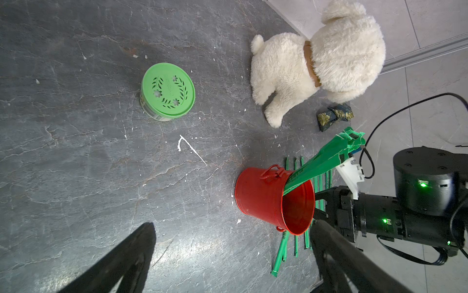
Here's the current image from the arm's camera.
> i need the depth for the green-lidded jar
about 21.4 cm
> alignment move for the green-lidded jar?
left: 8.4 cm, up: 4.8 cm
